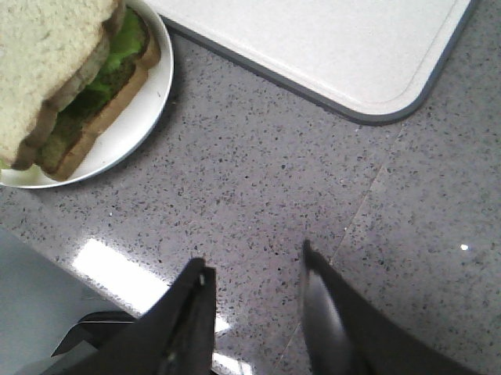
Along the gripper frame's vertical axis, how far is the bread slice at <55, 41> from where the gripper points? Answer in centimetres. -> Move the gripper 6.6 centimetres up.
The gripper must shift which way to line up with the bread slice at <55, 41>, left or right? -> I'm going with left.
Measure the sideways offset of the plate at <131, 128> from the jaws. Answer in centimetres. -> My estimate is 9.2 centimetres to the left.
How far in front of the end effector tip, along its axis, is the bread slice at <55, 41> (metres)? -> That'd be 0.164 metres.
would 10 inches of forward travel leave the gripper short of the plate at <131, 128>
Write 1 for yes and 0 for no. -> 0
